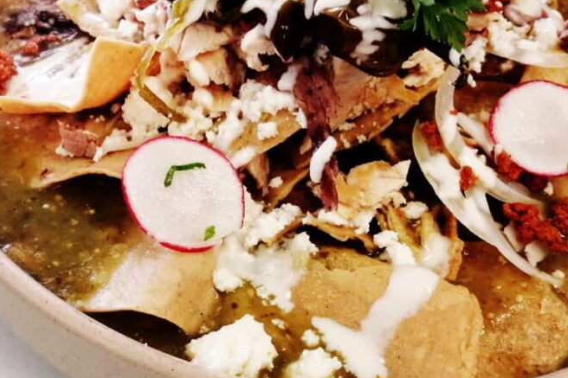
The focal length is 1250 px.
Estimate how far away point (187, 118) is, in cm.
39.1
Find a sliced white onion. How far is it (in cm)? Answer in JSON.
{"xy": [469, 206], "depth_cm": 38.1}
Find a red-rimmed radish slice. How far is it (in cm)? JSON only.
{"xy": [183, 193], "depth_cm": 37.3}
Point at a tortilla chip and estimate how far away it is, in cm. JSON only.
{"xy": [416, 339], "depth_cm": 34.9}
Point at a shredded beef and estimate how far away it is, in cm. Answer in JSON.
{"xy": [319, 122], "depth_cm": 38.4}
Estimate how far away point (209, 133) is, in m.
0.388
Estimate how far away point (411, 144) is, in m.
0.400
